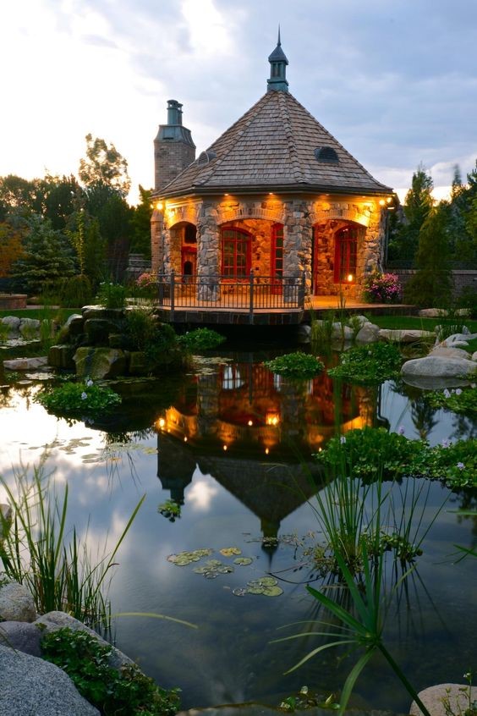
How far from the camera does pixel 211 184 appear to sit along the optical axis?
18469 millimetres

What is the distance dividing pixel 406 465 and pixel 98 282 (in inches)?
830

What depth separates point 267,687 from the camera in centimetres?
308

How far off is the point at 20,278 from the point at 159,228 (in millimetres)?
6710

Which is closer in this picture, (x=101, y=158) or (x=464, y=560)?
(x=464, y=560)

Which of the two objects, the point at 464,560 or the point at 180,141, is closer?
the point at 464,560

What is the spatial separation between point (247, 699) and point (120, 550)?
5.99 ft

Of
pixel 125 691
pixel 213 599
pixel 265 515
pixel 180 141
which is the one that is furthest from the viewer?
pixel 180 141

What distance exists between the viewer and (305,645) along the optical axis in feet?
11.3

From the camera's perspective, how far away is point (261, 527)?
16.3 ft

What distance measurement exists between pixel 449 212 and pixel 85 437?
43.4 m

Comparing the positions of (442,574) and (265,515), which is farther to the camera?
(265,515)

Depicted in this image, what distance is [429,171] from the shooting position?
125 ft

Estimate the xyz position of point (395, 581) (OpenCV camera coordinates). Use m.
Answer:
(1.08, 1.54, 4.07)

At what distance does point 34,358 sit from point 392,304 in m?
12.2

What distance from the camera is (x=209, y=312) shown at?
15.6 meters

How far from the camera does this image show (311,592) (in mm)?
1545

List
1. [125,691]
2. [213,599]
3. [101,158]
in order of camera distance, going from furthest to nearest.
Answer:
1. [101,158]
2. [213,599]
3. [125,691]

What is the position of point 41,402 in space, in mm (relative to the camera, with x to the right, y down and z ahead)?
(-3065, 689, 9203)

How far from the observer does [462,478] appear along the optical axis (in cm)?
568

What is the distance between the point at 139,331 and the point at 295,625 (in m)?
8.51

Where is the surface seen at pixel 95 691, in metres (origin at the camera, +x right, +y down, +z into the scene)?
(-0.63, 1.47, 2.62)

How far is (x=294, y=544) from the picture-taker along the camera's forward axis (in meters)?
4.64
